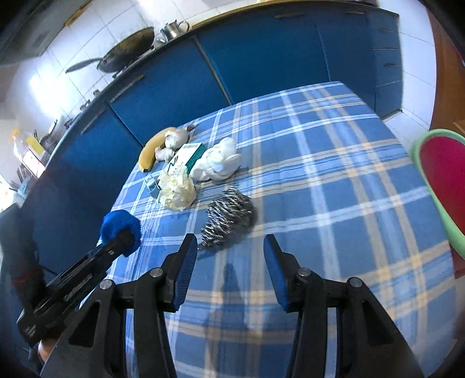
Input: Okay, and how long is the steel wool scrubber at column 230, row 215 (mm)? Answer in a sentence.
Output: In the real world, the longest dimension of the steel wool scrubber at column 230, row 215 is about 60 millimeters.
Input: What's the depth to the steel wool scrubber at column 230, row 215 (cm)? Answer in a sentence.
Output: From where the picture was taken, the steel wool scrubber at column 230, row 215 is about 16.9 centimeters away.
